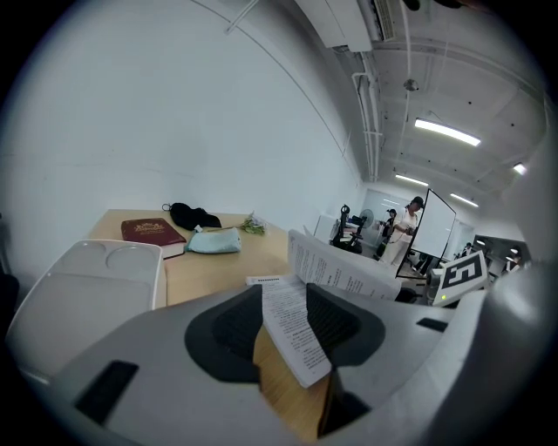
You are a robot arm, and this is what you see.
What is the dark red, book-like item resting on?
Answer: The light wooden tabletop
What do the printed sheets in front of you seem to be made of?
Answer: Paper
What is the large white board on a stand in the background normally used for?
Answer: Writing or drawing on
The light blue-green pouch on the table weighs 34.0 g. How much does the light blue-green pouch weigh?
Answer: The light blue-green pouch weighs 34.0 g.
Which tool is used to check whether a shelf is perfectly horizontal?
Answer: A spirit level
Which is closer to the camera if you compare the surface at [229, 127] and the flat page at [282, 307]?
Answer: The flat page at [282, 307].
